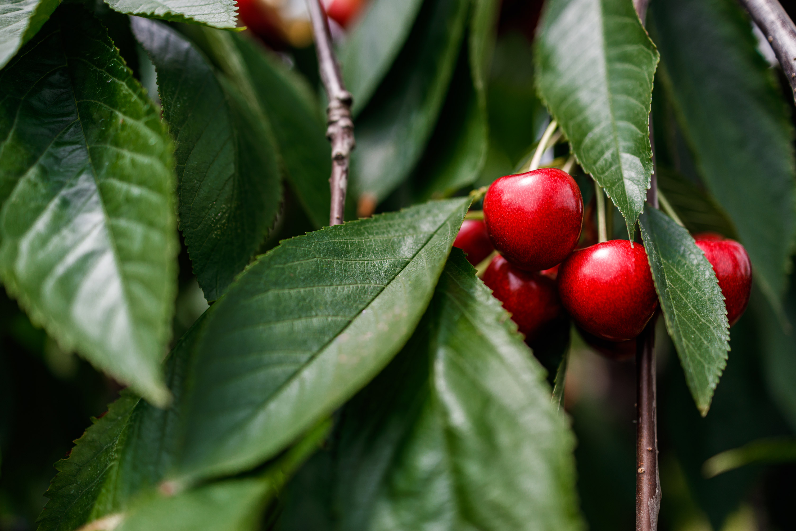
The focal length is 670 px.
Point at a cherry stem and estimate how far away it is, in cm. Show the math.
Position in the image: (600, 214)
Endpoints: (595, 181), (602, 241)
Apparent span = √((602 − 595)² + (241 − 181)²) = 60 px
Actual span ≈ 1.6 cm
Distance from the camera = focal length × actual span / apparent span = 670 × 1.6 / 60 = 17.9 cm
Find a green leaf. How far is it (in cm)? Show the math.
Position in the image: (309, 332)
Endpoints: (175, 475), (466, 198)
Apparent span = √((466 − 175)² + (475 − 198)²) = 402 px
Actual span ≈ 8.0 cm
Distance from the camera = focal length × actual span / apparent span = 670 × 8.0 / 402 = 13.3 cm
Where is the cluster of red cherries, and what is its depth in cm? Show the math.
Position in the image: (578, 273)
Endpoints: (461, 230), (740, 313)
Apparent span = √((740 − 461)² + (313 − 230)²) = 291 px
Actual span ≈ 7.1 cm
Distance from the camera = focal length × actual span / apparent span = 670 × 7.1 / 291 = 16.3 cm
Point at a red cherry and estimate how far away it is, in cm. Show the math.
Position in the image: (534, 217)
Endpoints: (516, 265), (554, 168)
Apparent span = √((554 − 516)² + (265 − 168)²) = 104 px
Actual span ≈ 2.5 cm
Distance from the camera = focal length × actual span / apparent span = 670 × 2.5 / 104 = 16.1 cm
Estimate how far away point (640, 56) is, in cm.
17.6
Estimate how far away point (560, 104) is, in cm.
18.3
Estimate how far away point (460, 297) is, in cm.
15.1
